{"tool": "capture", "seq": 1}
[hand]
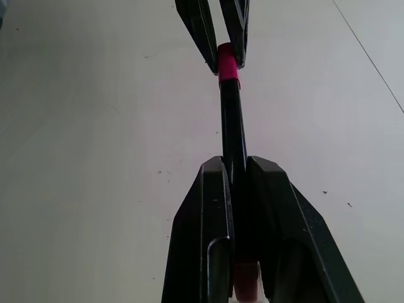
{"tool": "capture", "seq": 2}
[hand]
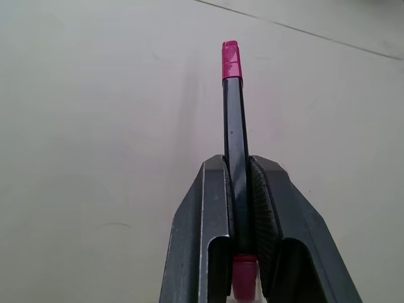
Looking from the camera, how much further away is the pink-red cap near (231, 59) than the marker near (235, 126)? The pink-red cap near (231, 59) is more remote from the camera than the marker near (235, 126) by 2.0 centimetres.
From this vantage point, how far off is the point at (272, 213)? The point at (272, 213) sits 6.4 centimetres from the camera.
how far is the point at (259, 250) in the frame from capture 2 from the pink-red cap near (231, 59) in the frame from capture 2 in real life Between the pink-red cap near (231, 59) in the frame from capture 2 and the point at (259, 250) in the frame from capture 2, the distance is 8.5 centimetres.
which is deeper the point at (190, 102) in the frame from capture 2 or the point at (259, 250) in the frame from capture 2 Between the point at (190, 102) in the frame from capture 2 and the point at (259, 250) in the frame from capture 2, the one lying at greater depth is the point at (190, 102) in the frame from capture 2.
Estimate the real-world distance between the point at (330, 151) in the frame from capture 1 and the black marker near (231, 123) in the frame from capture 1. The straight-line distance between the point at (330, 151) in the frame from capture 1 and the black marker near (231, 123) in the frame from capture 1 is 13.9 centimetres.
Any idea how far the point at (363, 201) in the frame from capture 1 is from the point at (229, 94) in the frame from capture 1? The point at (363, 201) in the frame from capture 1 and the point at (229, 94) in the frame from capture 1 sit about 14.6 centimetres from each other.
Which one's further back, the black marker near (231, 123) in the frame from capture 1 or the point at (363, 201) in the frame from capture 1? Of the black marker near (231, 123) in the frame from capture 1 and the point at (363, 201) in the frame from capture 1, the more distant from the viewpoint is the point at (363, 201) in the frame from capture 1.
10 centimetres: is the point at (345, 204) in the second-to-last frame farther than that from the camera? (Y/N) Y.
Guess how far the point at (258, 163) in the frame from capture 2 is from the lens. From the lens, the point at (258, 163) in the frame from capture 2 is about 8.0 centimetres away.
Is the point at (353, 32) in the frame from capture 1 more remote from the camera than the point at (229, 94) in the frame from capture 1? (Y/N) Y.
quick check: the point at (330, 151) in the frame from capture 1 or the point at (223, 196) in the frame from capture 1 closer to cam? Weighing the point at (330, 151) in the frame from capture 1 against the point at (223, 196) in the frame from capture 1 for camera distance, the nearer is the point at (223, 196) in the frame from capture 1.
